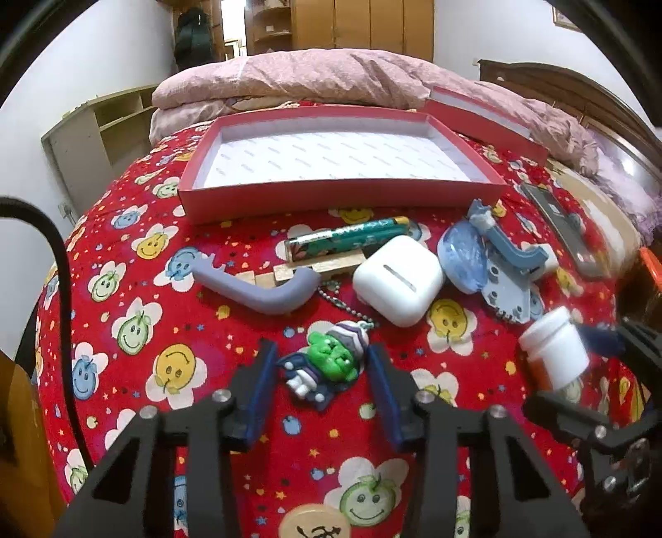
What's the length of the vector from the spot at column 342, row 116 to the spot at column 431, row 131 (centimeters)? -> approximately 12.4 centimeters
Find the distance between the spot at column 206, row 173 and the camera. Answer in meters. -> approximately 0.214 meters
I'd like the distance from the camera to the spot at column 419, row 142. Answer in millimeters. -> approximately 275 millimeters
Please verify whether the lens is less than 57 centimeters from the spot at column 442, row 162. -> yes
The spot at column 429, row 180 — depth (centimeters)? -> approximately 16.4 centimeters
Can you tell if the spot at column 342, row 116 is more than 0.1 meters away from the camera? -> yes
